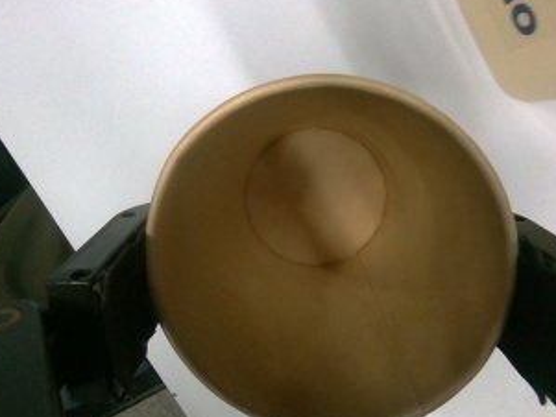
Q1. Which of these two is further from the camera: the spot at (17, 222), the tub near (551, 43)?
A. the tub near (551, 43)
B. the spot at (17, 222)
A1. B

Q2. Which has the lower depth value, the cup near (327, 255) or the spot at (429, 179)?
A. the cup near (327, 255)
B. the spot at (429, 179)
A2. B

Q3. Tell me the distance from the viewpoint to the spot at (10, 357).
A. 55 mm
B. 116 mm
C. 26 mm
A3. A

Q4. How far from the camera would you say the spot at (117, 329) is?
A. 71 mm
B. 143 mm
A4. A

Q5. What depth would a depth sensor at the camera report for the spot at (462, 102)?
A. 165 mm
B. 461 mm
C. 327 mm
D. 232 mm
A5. D

